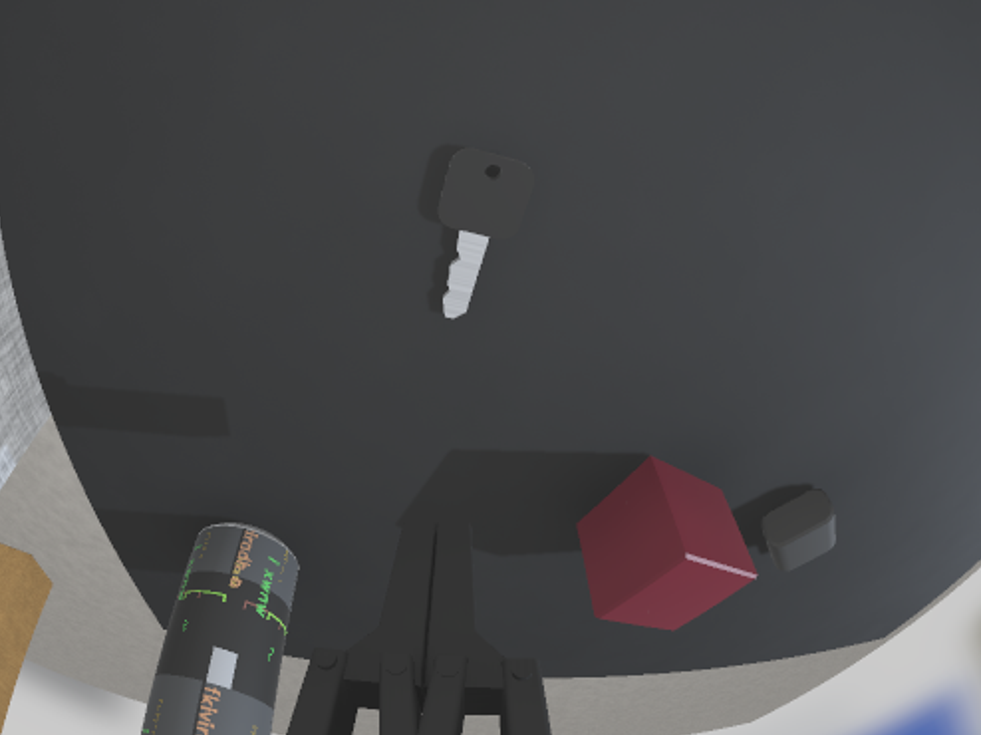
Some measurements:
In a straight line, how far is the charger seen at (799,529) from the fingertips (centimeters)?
I estimate 17.9cm.
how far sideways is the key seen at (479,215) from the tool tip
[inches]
Best guess: 0.4in to the right.
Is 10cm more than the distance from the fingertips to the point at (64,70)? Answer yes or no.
no
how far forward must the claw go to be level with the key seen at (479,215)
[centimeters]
About 3.7cm, forward only.
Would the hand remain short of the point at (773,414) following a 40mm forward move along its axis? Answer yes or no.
yes
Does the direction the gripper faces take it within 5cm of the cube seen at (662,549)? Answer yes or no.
no
